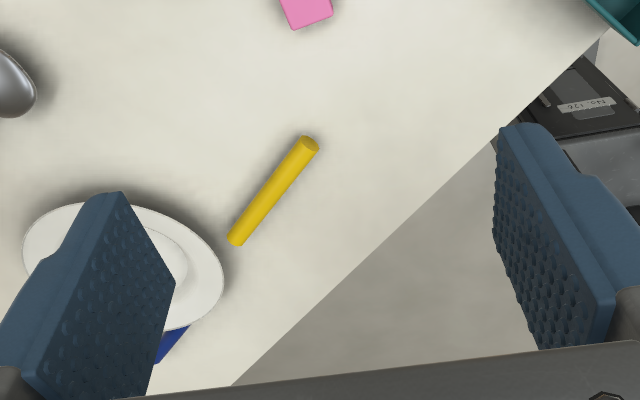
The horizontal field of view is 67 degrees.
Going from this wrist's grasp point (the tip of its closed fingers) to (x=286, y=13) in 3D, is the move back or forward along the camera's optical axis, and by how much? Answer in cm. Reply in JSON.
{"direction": "forward", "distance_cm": 13.6}

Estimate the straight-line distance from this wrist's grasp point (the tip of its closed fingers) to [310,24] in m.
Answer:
0.175

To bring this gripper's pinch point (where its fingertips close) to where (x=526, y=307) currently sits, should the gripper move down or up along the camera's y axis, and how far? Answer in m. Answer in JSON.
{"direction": "down", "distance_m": 0.021}

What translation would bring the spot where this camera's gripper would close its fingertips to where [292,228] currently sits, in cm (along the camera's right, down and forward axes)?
(-2.2, 1.9, 26.2)

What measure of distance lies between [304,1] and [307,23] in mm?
12

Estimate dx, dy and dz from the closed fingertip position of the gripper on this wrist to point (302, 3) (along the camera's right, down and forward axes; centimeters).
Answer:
(-0.9, -11.2, 13.3)

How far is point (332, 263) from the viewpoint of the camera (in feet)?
1.384

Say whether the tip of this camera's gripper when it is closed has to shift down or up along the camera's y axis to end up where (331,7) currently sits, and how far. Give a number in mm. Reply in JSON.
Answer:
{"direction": "up", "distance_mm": 111}

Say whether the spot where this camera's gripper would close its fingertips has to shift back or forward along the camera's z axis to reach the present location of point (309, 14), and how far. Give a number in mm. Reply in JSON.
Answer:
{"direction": "forward", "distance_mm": 136}

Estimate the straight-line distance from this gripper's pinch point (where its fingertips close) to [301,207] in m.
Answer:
0.248

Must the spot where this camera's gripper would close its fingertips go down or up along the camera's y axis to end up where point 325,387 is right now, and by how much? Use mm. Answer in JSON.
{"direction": "down", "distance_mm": 21}

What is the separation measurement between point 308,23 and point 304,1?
0.040ft

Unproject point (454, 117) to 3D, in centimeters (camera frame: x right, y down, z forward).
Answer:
(9.2, -5.6, 32.8)

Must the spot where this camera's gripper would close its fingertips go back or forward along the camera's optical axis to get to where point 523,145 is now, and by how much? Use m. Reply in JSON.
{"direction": "back", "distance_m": 0.025}

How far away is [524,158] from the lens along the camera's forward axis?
0.103 m

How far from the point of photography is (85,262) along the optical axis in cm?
10.5

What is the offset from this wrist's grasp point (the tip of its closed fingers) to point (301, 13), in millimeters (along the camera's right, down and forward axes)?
(-9, -108, 136)

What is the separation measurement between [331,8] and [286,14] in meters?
0.025

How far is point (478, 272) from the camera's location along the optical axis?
5.113 ft

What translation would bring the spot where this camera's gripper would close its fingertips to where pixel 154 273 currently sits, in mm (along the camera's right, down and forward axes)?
(-45, 17, 3)
